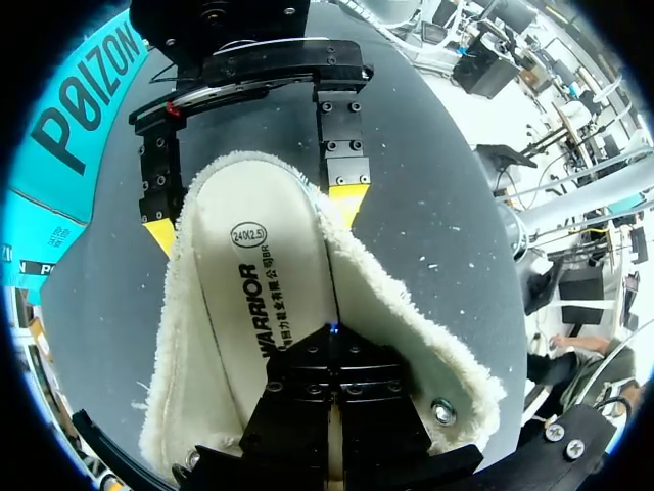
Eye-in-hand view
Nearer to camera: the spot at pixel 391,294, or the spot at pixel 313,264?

spot at pixel 391,294

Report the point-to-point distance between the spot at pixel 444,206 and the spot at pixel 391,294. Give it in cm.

11.4

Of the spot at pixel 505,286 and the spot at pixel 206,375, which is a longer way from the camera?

spot at pixel 505,286

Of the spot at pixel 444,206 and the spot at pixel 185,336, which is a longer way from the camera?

spot at pixel 444,206

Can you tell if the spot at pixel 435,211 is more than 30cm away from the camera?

No.

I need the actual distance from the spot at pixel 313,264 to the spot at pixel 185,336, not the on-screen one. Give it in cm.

6.4

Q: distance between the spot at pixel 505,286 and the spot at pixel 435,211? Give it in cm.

10.3

